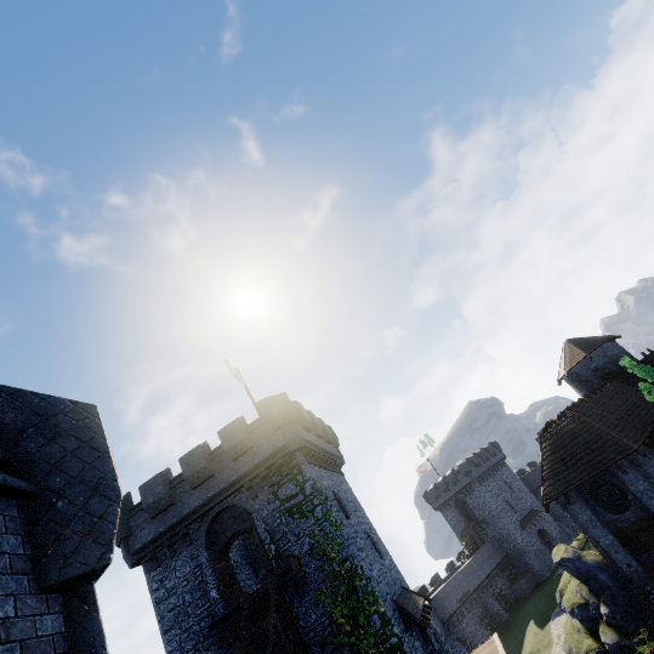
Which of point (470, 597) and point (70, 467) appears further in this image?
point (470, 597)

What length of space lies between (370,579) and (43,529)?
17.9m

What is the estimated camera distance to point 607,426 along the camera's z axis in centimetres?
2280

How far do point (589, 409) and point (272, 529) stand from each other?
69.0 feet

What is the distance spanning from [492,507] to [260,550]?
49271mm

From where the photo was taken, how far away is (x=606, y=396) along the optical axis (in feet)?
89.9

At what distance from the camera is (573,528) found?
6236cm

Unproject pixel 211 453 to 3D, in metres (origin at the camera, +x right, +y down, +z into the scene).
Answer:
(-6.31, 6.94, 21.92)

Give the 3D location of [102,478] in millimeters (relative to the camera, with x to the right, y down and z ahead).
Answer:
(-2315, 1566, 4160)

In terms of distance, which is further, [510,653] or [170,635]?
[510,653]

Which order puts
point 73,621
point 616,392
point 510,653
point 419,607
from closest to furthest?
point 73,621 → point 419,607 → point 616,392 → point 510,653

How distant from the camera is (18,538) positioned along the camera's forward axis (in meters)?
3.36

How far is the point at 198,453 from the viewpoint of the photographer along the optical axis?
2153 centimetres

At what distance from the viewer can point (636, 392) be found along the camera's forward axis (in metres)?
28.4

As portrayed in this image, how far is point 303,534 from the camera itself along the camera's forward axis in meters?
19.4

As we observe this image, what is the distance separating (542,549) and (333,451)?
46.6 m

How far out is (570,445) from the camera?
24.1 meters

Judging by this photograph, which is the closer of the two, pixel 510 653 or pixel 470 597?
pixel 510 653

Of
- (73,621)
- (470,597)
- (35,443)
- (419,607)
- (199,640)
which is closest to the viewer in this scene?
(73,621)

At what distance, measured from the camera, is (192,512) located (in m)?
20.8

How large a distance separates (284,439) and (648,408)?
79.9ft

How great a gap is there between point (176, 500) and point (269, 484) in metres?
5.19

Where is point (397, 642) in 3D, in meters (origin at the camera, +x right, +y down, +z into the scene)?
(3.01, 13.27, 16.77)
